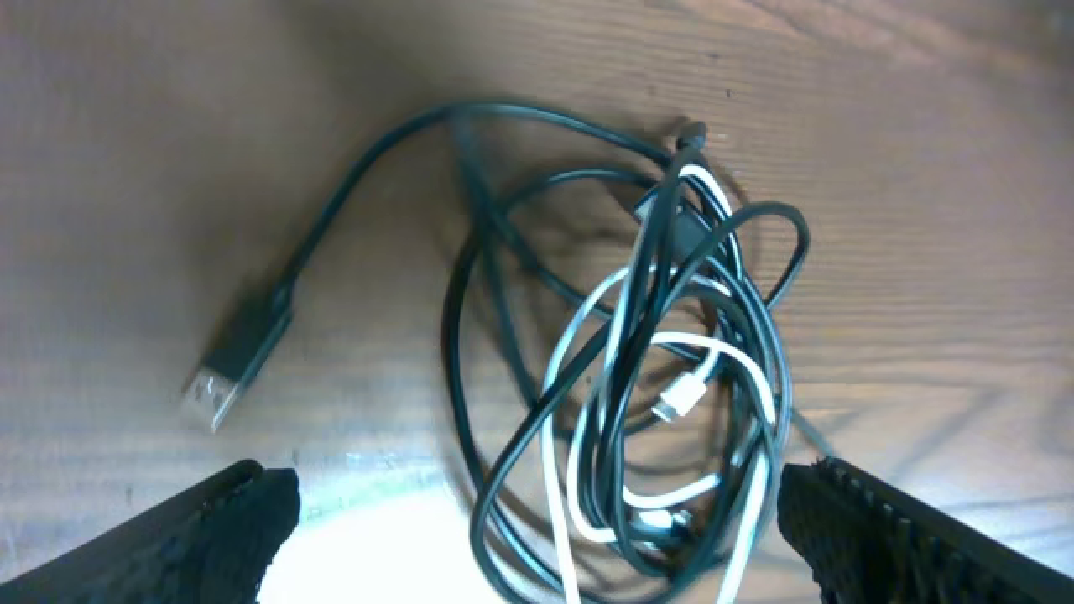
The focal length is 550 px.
the USB plug seen at (259, 321) maximum length ... 4.4 cm
required jaw opening for the USB plug seen at (259, 321) ... 1.5 cm
